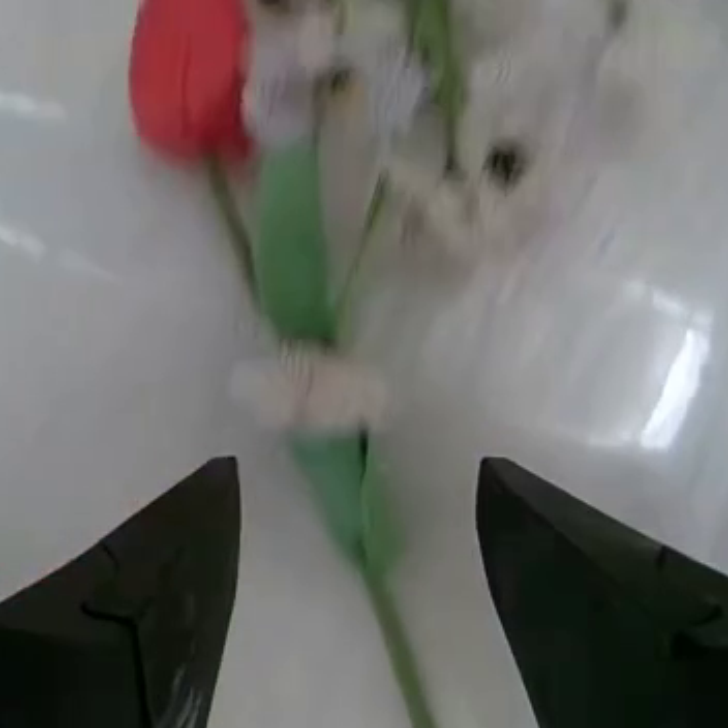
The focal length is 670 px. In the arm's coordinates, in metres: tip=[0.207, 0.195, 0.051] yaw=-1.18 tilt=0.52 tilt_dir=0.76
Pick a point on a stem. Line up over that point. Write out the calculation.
Stem: at (379, 592)
Going straight down, the gripper lands at: (383, 481)
Offset right in the image: about -0.003 m
Offset up in the image: about -0.026 m
Image right, in the arm's axes = (cos(yaw), sin(yaw)) = (cos(-1.18), sin(-1.18)) = (0.381, -0.925)
Image up, in the arm's axes = (-sin(yaw), cos(yaw)) = (0.925, 0.381)
Move = offset right * image right + offset up * image up = -0.003 * (0.381, -0.925) + (-0.026) * (0.925, 0.381) = (-0.025, -0.007) m
New position = tip + move = (0.207, 0.195) + (-0.025, -0.007) = (0.182, 0.188) m
Length of the move = sqrt((-0.025)^2 + (-0.007)^2) = 0.026 m
Already lined up (within 0.02 m)? 0.026 >= 0.02, so no
